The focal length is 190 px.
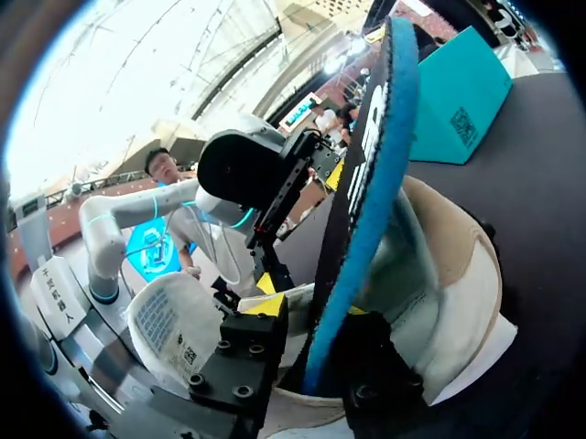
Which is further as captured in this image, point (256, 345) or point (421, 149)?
point (421, 149)

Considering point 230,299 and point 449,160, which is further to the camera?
point 230,299

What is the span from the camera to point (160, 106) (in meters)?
3.232

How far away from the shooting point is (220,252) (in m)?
0.932

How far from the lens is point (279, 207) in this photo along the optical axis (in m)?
0.184

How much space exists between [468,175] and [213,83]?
6.222m

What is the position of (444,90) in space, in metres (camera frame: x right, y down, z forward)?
(0.180, -0.176, 0.155)

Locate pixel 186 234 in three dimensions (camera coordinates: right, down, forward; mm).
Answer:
(-651, 52, 901)

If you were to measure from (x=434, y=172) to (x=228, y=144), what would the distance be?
287mm

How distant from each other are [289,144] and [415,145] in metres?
0.248

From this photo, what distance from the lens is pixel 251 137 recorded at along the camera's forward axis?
166 mm

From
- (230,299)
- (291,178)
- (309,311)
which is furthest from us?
(230,299)

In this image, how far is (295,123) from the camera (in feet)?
20.847

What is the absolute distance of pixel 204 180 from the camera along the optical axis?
16.1cm

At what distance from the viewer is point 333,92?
210.37 inches

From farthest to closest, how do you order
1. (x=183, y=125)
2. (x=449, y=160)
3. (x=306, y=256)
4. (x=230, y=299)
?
(x=183, y=125) > (x=230, y=299) > (x=306, y=256) > (x=449, y=160)

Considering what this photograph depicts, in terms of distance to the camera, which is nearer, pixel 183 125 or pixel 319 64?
pixel 183 125

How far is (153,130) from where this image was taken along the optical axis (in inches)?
136.91

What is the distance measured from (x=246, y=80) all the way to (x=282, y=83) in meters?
1.276

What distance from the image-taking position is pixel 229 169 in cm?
16.4

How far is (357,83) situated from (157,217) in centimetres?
659.6

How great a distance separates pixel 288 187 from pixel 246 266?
841 millimetres

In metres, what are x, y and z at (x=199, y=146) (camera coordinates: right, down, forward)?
(-3.313, -2.420, 4.944)
